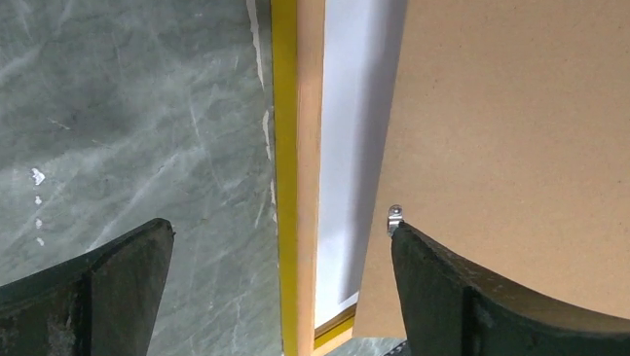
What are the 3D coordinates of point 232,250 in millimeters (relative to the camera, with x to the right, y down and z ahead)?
(-47, 41, 237)

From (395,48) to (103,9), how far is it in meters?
0.138

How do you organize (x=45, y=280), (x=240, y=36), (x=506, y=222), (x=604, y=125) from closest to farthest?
(x=45, y=280) → (x=240, y=36) → (x=604, y=125) → (x=506, y=222)

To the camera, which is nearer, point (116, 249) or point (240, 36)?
point (116, 249)

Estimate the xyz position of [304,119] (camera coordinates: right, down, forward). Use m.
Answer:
(-0.005, -0.028, 0.200)

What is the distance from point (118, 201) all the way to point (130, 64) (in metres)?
0.061

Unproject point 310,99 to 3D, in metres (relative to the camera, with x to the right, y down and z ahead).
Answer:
(-0.002, -0.036, 0.195)

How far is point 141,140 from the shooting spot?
174 millimetres

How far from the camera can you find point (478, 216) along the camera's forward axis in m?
0.247

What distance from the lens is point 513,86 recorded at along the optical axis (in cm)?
20.8

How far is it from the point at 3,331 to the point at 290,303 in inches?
8.98

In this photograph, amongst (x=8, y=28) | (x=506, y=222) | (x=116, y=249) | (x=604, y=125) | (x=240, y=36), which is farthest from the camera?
(x=506, y=222)

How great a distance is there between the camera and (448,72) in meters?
0.207

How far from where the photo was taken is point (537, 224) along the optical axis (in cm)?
24.6

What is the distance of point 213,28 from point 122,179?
2.95 inches

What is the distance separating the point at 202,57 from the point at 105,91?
0.134 ft

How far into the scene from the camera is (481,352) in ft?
0.255

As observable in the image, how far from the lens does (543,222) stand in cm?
24.5

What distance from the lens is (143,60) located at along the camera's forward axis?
16.0 centimetres

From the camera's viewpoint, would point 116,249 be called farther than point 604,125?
No

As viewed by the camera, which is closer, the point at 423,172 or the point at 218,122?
the point at 218,122

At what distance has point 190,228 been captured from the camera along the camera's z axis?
0.212m

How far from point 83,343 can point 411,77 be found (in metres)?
0.176
